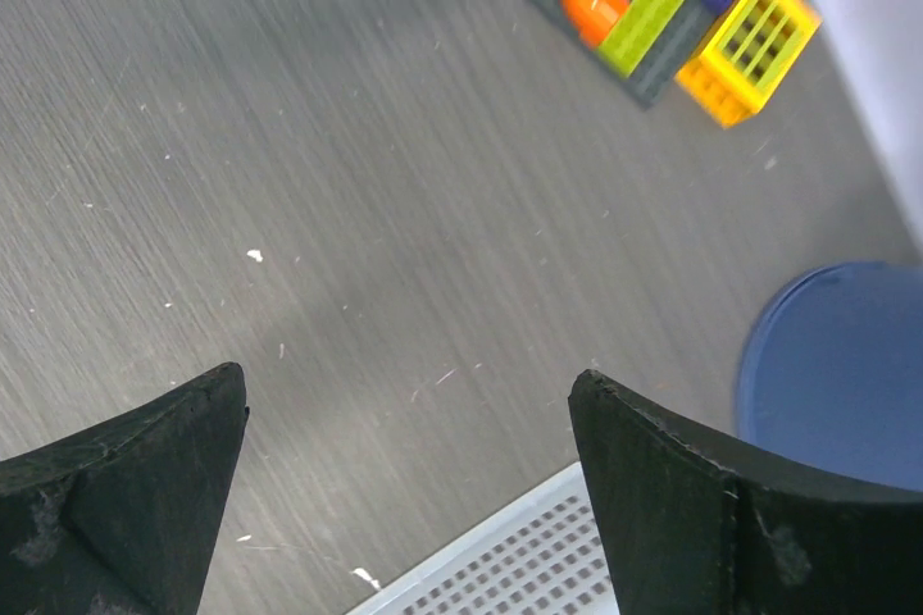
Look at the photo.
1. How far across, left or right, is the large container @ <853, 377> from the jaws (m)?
Around 0.295m to the right.
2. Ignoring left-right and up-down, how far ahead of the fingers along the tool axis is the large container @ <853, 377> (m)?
0.120m in the pointing direction.
